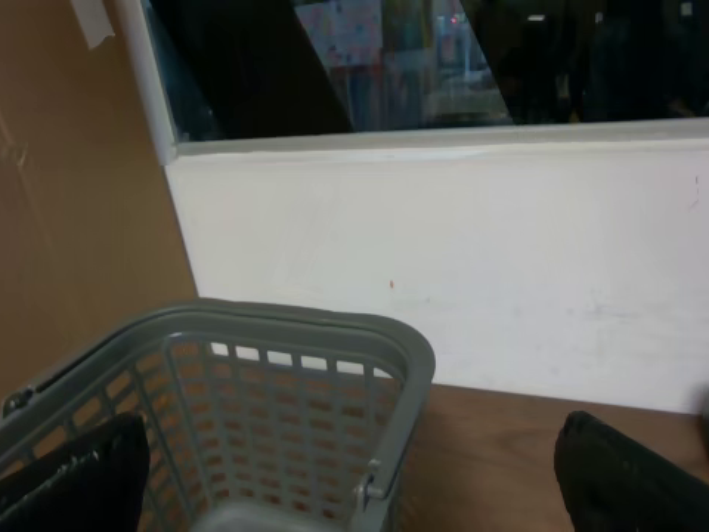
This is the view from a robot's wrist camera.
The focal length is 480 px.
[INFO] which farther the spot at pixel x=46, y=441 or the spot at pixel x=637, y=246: The spot at pixel x=637, y=246.
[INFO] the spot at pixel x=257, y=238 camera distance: 71.8 centimetres.
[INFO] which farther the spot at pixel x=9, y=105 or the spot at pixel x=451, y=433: The spot at pixel x=451, y=433.
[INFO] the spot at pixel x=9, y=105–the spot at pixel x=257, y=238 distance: 33.6 centimetres.
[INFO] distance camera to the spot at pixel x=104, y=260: 61.8 centimetres.
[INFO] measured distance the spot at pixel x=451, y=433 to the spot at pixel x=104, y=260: 51.0 centimetres.
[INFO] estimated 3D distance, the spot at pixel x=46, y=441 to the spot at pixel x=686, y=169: 66.7 centimetres.
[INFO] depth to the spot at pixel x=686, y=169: 52.2 centimetres.
